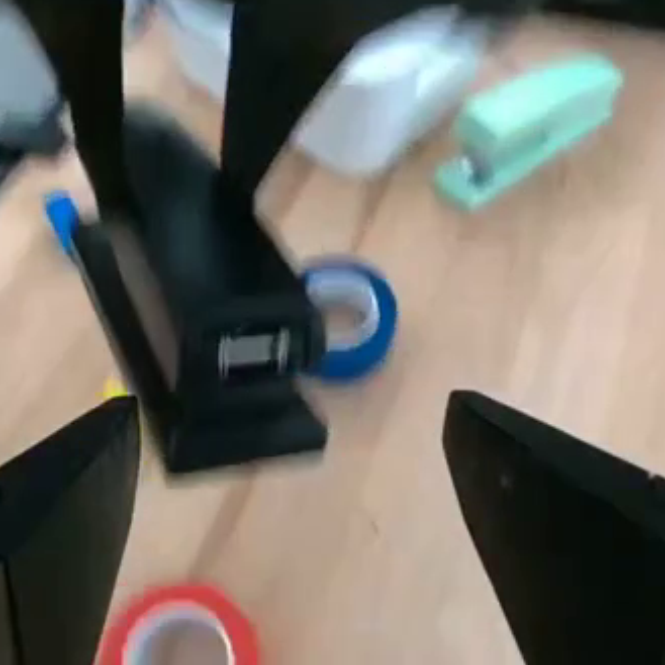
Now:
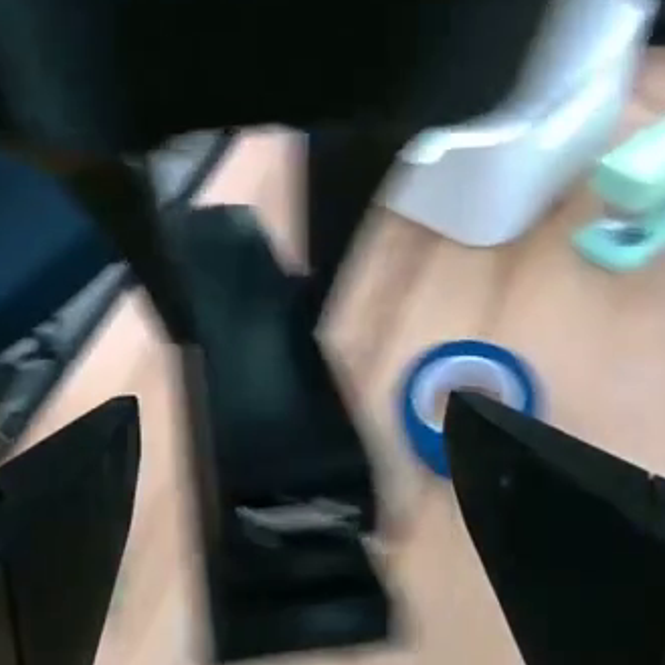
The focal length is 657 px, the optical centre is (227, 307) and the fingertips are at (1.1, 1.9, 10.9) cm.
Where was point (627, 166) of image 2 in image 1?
[487, 115]
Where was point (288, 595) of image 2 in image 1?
[232, 417]
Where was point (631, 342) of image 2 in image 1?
[472, 271]
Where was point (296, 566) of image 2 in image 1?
[240, 394]
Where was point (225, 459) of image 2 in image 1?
[175, 301]
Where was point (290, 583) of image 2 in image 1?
[234, 408]
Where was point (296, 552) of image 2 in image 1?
[241, 382]
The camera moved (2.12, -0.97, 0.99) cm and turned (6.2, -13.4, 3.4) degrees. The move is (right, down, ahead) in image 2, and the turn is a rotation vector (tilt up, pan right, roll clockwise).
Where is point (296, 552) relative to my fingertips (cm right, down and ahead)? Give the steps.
Match in image 1: (241, 382)
Lens distortion: small
With the camera's turn undone = (241, 382) rotated by (-6.2, 13.4, -3.4) degrees = (407, 454)
Parallax in x = 407 − 296 = 111 px
Pixels from centre = 407 − 227 = 180 px
Depth = (focal length × move right − pixels from centre × move ahead) / parallax = (657 × 2.12 − 180 × 0.99) / 111 = (1392.84 − 178.2) / 111 = 1214.64 / 111 = 10.9 cm
Right of the camera = (x − centre x) × depth / focal length = (296 − 227) × 10.9 / 657 = 1.1 cm
Down from the camera = (y − centre y) × depth / focal length = (552 − 307) × 10.9 / 657 = 4.1 cm
From the fingertips = (right, down, depth) − fingertips = (1.1, 4.1, 10.9) − (1.1, 1.9, 10.9) = (0.0, 2.2, 0.0) cm
Would the fingertips close on that exact spot? no
